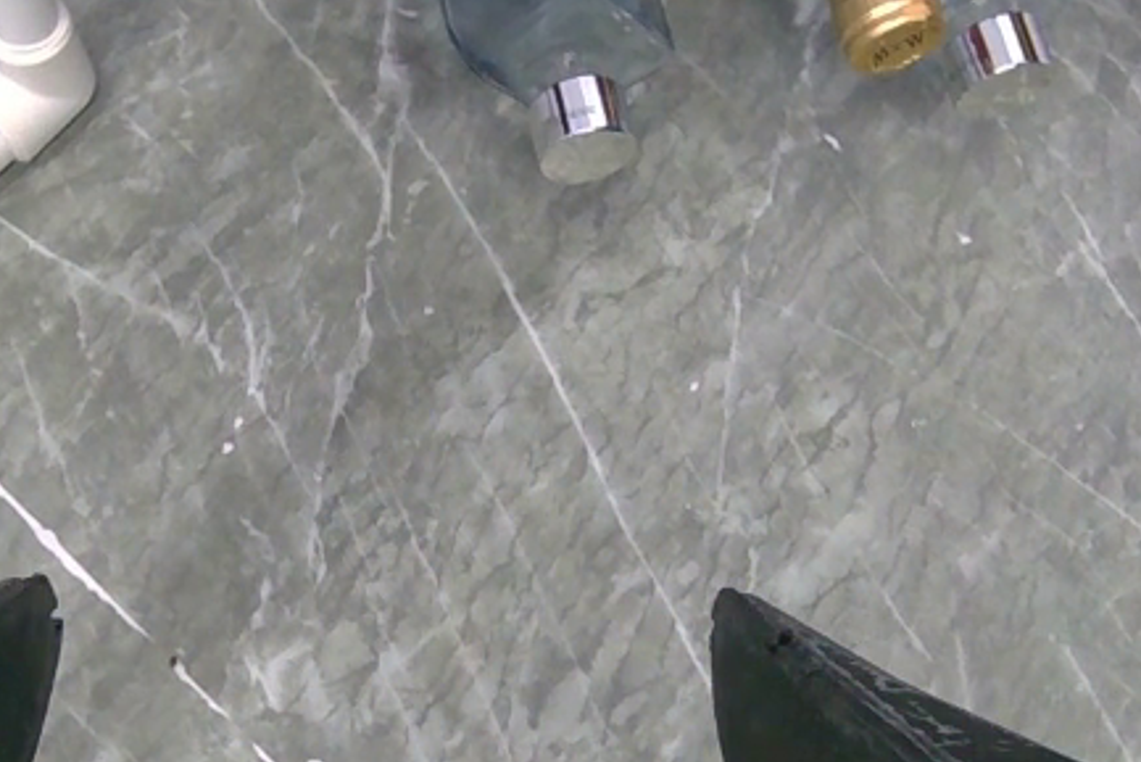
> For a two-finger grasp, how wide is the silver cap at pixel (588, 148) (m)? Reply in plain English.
Close to 0.029 m.
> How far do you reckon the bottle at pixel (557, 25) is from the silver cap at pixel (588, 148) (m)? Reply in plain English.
About 0.041 m, straight-line.
